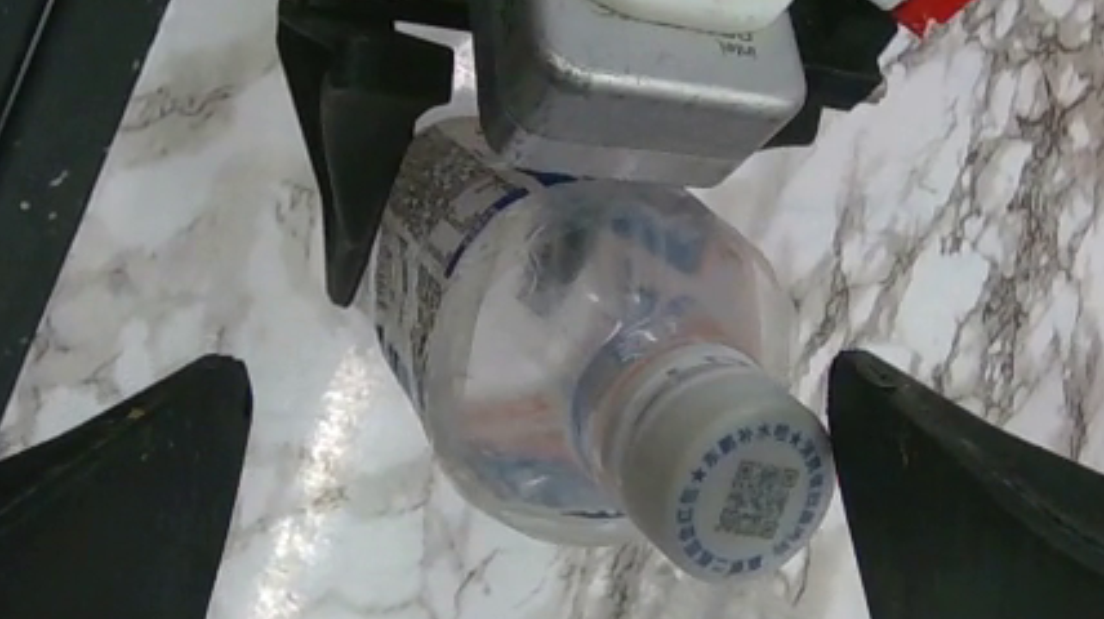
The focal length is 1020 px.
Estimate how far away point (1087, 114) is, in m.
0.493
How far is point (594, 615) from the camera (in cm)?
44.2
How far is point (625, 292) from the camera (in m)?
0.167
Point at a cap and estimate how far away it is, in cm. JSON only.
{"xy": [726, 460], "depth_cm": 13.9}
